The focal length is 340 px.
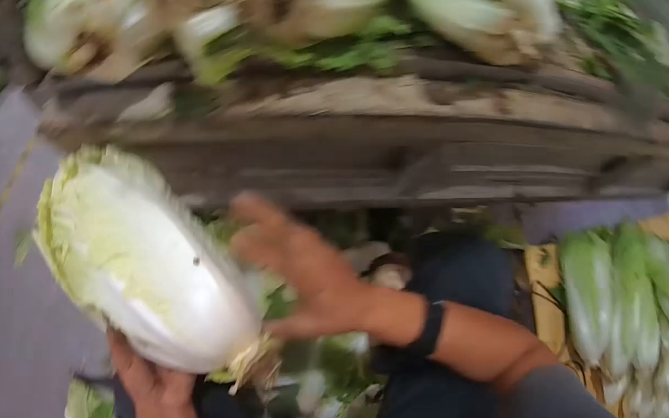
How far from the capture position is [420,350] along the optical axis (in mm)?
321

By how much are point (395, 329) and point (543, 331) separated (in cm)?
42.8

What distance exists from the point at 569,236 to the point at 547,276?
0.352ft

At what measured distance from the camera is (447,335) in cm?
31.3

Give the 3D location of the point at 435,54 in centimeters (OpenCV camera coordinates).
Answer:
(11.2, -16.2, 32.6)

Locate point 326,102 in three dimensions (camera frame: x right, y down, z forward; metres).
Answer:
(-0.007, -0.101, 0.312)

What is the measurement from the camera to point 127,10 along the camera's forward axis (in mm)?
218

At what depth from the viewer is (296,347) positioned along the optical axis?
0.738 meters

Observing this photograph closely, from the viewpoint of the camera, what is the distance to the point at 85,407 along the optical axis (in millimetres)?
560

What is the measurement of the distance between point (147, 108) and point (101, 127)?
0.061 metres

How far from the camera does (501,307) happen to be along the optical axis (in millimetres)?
1156

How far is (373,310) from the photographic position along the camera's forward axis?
12.40 inches

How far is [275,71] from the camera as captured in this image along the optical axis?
1.053ft

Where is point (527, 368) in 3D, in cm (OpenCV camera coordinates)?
(20.3, 16.6, 28.4)

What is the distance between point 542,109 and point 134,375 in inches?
20.37

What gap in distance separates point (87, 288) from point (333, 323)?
22.4 centimetres

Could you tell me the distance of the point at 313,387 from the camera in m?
0.703

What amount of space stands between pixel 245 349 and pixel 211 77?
22.7 cm
